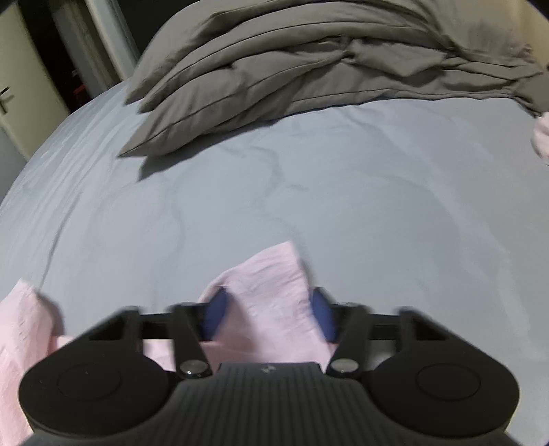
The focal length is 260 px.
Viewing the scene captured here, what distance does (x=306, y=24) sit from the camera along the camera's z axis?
0.26 meters

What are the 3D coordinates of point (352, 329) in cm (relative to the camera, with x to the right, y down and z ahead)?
(2.6, 3.1, 7.5)

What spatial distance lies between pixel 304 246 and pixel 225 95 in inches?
8.09

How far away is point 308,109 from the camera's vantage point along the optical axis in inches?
12.20

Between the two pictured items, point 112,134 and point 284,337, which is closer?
point 284,337

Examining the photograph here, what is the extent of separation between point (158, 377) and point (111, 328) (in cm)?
3.7

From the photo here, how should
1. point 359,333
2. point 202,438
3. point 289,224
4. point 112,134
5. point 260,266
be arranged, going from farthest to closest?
point 112,134 → point 289,224 → point 260,266 → point 359,333 → point 202,438

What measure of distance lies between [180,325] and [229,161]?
0.23 metres

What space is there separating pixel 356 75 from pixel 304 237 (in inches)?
9.97

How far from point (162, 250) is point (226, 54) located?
0.25 m

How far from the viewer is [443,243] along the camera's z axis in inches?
6.56

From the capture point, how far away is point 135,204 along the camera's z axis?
270 mm

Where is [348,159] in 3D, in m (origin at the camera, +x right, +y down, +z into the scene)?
(0.077, -0.073, 0.242)

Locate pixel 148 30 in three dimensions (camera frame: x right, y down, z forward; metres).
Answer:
(-0.975, -1.590, 1.379)

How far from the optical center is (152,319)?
0.08 m

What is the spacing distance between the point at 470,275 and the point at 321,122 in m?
0.24

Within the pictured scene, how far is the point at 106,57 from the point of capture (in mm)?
2287

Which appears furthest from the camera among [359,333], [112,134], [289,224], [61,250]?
[112,134]

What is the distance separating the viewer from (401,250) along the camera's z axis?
0.566 feet

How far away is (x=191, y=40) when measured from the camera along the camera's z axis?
0.916ft

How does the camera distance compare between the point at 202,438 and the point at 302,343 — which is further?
the point at 302,343

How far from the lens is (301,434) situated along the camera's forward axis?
3.6cm

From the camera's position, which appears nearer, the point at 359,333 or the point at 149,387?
the point at 149,387
